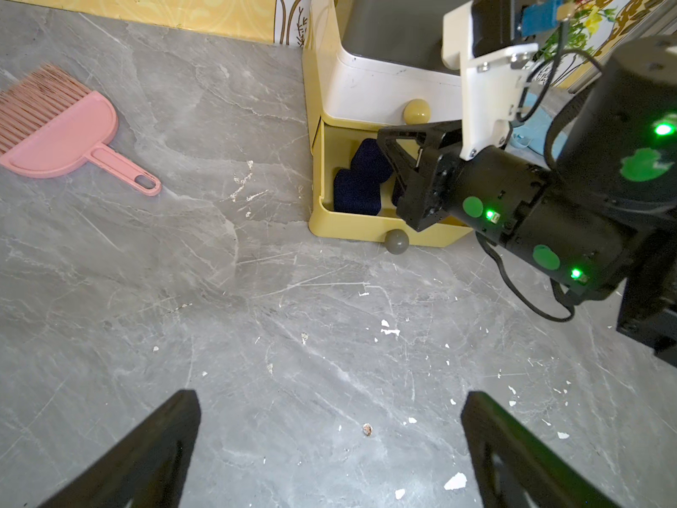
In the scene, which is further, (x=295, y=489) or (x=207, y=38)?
(x=207, y=38)

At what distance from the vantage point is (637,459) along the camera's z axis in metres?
0.373

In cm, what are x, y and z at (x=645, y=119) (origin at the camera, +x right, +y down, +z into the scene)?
(13.5, -5.6, 13.0)

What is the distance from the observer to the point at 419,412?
31.2 centimetres

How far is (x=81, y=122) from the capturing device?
30.9cm

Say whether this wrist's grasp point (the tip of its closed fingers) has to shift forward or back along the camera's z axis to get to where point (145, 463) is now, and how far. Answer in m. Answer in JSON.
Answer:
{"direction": "back", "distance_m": 0.025}

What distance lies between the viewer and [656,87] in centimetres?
12.5

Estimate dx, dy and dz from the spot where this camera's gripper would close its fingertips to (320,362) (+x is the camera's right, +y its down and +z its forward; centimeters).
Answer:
(-1.6, 5.8, 20.3)

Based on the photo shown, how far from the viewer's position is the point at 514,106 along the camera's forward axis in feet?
0.667

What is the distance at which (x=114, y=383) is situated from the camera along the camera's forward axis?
0.243m

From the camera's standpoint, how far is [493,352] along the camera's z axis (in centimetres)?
36.6

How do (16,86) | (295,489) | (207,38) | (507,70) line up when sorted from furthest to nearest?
(207,38) > (16,86) > (295,489) > (507,70)

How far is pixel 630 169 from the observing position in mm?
141

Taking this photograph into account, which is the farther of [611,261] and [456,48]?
[456,48]

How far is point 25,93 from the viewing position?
0.987ft

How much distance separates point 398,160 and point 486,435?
23.5cm

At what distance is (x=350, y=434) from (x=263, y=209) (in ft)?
0.814

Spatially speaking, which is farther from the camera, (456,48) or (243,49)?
(243,49)

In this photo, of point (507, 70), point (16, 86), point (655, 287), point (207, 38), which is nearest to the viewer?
point (655, 287)

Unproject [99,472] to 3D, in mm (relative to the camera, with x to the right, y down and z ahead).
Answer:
(-54, 46, 63)

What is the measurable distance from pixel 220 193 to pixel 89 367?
20.1 centimetres

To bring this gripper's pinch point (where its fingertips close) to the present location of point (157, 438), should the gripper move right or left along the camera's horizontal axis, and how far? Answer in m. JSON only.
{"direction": "left", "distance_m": 0.045}

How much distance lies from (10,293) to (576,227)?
1.470ft

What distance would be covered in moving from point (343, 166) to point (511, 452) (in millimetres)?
344

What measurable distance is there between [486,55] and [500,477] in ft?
0.690

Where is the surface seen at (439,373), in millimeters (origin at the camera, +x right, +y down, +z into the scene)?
(115, 127, 335)

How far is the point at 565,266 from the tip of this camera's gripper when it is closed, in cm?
17.7
